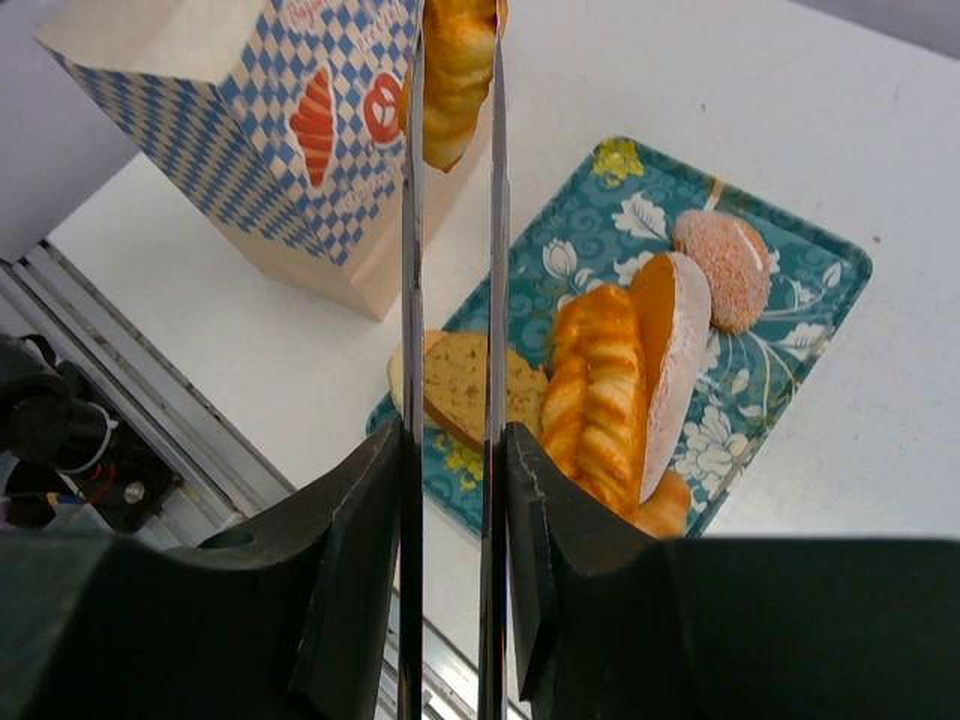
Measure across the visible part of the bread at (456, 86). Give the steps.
Physical span ≈ 1.6 cm
Endpoints: (425, 86), (488, 86)
Span in the image = 488 − 425 = 63 px
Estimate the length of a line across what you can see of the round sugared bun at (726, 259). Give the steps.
Physical span ≈ 10.1 cm
Endpoints: (702, 210), (757, 320)
Span in the image = √((757 − 702)² + (320 − 210)²) = 123 px
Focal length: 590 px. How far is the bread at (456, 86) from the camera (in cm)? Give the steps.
Distance = focal length × physical span ÷ span in the image = 590 × 1.6 ÷ 63 = 15.0 cm
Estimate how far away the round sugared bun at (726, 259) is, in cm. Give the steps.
Distance = focal length × physical span ÷ span in the image = 590 × 10.1 ÷ 123 = 48.4 cm
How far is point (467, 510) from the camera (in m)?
0.469
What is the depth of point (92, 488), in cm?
52.7
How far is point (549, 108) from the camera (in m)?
0.611
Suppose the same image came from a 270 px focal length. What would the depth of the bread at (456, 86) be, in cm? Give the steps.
Distance = focal length × physical span ÷ span in the image = 270 × 1.6 ÷ 63 = 6.9 cm
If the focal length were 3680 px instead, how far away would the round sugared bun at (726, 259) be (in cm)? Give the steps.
Distance = focal length × physical span ÷ span in the image = 3680 × 10.1 ÷ 123 = 302.2 cm
